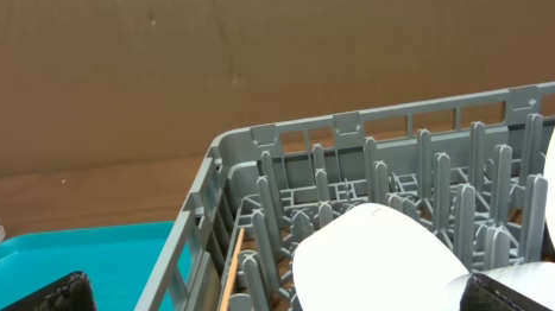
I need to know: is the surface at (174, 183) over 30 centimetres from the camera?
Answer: Yes.
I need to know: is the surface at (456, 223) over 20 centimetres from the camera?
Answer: Yes.
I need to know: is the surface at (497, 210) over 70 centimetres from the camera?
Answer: No.
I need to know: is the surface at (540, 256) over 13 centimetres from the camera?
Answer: Yes.
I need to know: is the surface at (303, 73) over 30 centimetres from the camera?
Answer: Yes.
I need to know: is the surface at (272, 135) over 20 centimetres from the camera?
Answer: Yes.
